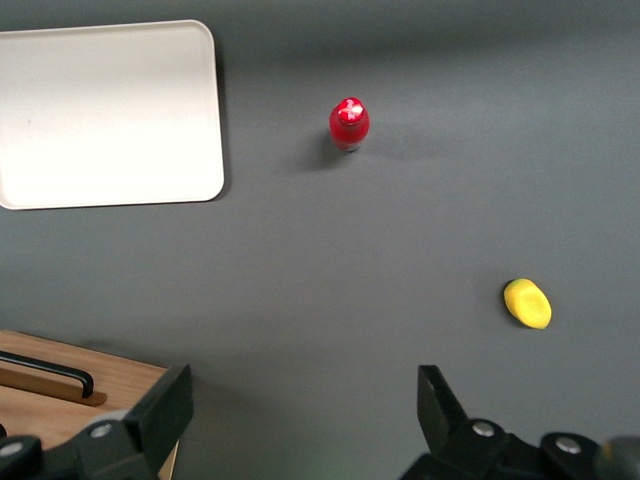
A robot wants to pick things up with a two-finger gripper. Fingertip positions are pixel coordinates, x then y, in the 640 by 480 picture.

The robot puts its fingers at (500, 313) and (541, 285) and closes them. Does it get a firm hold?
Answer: Yes

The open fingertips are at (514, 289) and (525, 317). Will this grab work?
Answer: No

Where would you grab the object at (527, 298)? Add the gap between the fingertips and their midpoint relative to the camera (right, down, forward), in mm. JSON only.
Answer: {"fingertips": [[497, 316], [548, 290]], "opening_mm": 90, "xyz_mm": [316, 100, 610]}

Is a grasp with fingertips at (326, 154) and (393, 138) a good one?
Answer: No

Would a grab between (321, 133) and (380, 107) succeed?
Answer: Yes

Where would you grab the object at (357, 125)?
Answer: [[323, 128], [378, 113]]

